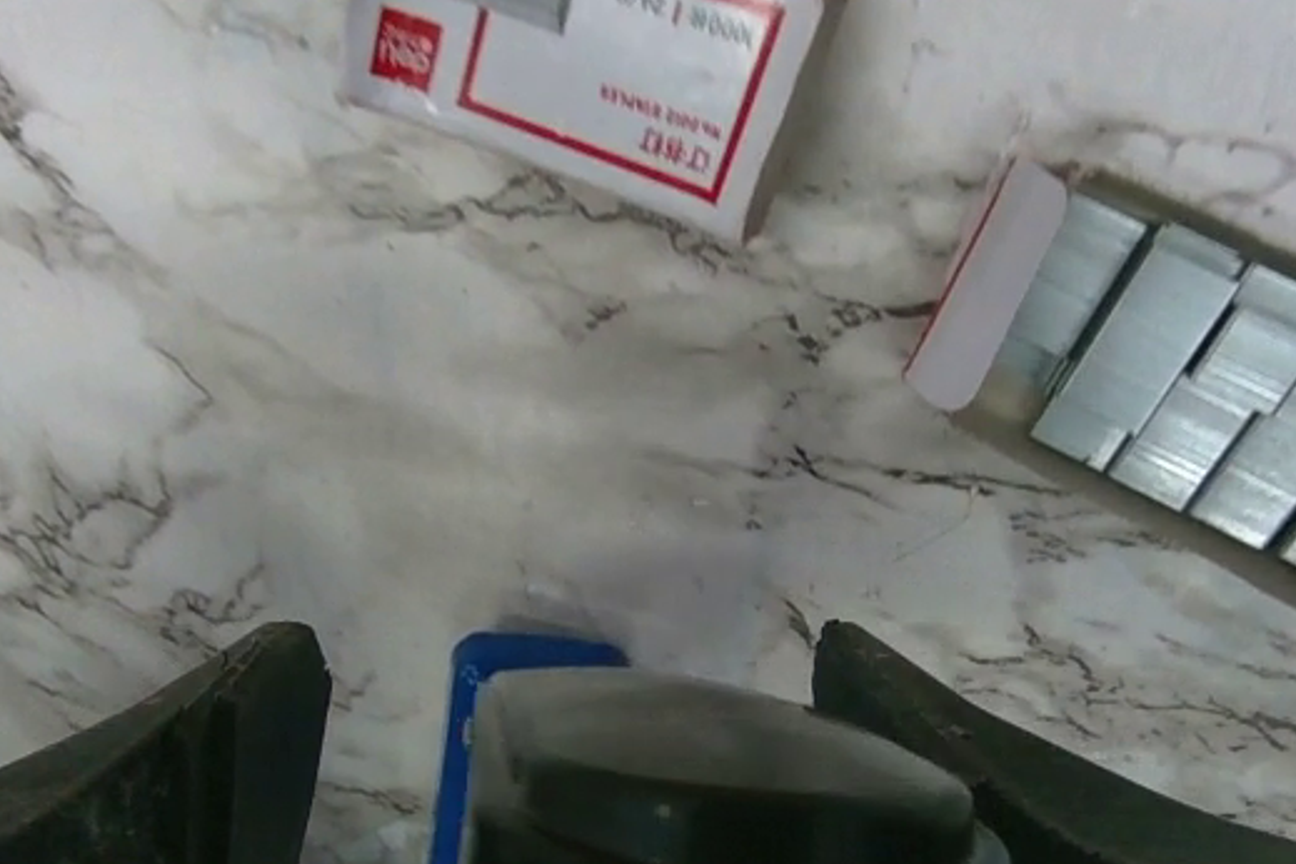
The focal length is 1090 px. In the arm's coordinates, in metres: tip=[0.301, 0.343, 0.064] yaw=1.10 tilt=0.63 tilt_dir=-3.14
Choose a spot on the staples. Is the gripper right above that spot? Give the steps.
Staples: pixel (1249, 393)
Spot straight below the gripper: (660, 531)
Offset right in the image: about 0.087 m
Offset up in the image: about 0.033 m
Image right, in the arm's axes = (cos(yaw), sin(yaw)) = (cos(1.10), sin(1.10)) = (0.454, 0.891)
Image up, in the arm's axes = (-sin(yaw), cos(yaw)) = (-0.891, 0.454)
Move = offset right * image right + offset up * image up = 0.087 * (0.454, 0.891) + 0.033 * (-0.891, 0.454) = (0.010, 0.092) m
Goal = tip + move = (0.301, 0.343) + (0.010, 0.092) = (0.311, 0.435) m
Distance to move = sqrt(0.010^2 + 0.092^2) = 0.093 m
Lined up (within 0.02 m)? 0.093 >= 0.02, so no
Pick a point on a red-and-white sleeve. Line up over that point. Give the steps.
Red-and-white sleeve: pixel (590, 58)
Spot straight below the gripper: (660, 531)
Offset right in the image: about -0.005 m
Offset up in the image: about 0.077 m
Image right, in the arm's axes = (cos(yaw), sin(yaw)) = (cos(1.10), sin(1.10)) = (0.454, 0.891)
Image up, in the arm's axes = (-sin(yaw), cos(yaw)) = (-0.891, 0.454)
Move = offset right * image right + offset up * image up = -0.005 * (0.454, 0.891) + 0.077 * (-0.891, 0.454) = (-0.071, 0.031) m
Goal = tip + move = (0.301, 0.343) + (-0.071, 0.031) = (0.230, 0.374) m
Distance to move = sqrt((-0.071)^2 + 0.031^2) = 0.077 m
Lined up before moving (within 0.02 m)? 0.077 >= 0.02, so no
